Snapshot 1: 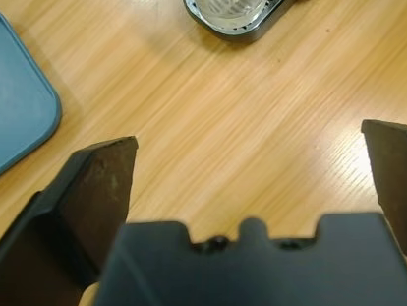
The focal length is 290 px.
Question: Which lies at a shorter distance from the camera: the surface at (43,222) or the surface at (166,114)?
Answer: the surface at (43,222)

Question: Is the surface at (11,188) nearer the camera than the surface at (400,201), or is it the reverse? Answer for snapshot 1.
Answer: the surface at (400,201)

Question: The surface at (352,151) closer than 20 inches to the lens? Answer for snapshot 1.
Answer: yes

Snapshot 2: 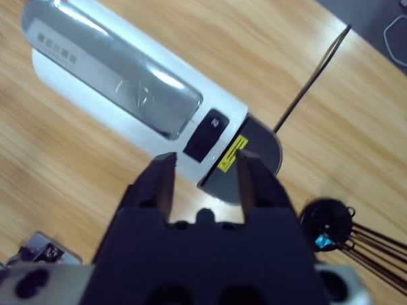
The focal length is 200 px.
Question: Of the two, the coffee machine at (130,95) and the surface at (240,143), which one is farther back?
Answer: the surface at (240,143)

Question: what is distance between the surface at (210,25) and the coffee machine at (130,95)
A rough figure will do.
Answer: 12 inches

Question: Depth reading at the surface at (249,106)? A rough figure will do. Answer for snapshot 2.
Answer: 16 inches

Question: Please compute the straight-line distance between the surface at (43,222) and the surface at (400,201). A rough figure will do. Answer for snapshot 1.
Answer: 4 inches

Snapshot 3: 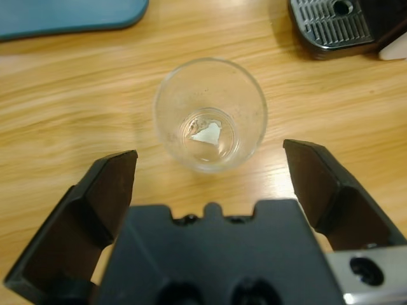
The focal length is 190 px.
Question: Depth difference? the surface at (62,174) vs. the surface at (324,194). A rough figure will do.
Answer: 4 inches

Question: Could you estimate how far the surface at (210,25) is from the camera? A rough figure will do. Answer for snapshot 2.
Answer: 16 inches

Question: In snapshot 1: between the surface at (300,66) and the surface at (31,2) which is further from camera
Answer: the surface at (31,2)

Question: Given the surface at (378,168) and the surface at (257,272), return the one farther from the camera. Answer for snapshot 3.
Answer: the surface at (378,168)

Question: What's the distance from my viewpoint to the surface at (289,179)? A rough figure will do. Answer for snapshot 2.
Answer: 16 inches

